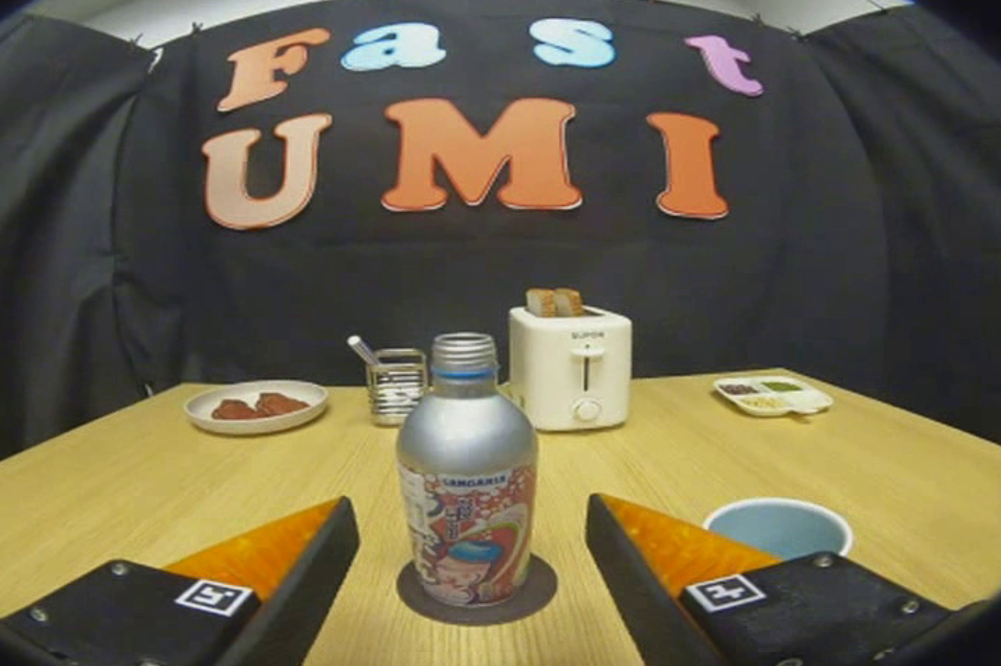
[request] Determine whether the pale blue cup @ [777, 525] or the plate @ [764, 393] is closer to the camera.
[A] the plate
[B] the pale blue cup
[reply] [B]
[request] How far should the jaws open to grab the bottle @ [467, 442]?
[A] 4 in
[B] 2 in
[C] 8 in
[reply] [B]
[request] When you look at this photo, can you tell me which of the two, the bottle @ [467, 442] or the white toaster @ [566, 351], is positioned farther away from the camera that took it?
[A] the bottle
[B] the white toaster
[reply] [B]
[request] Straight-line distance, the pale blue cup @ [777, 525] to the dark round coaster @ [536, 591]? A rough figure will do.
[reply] 5 in
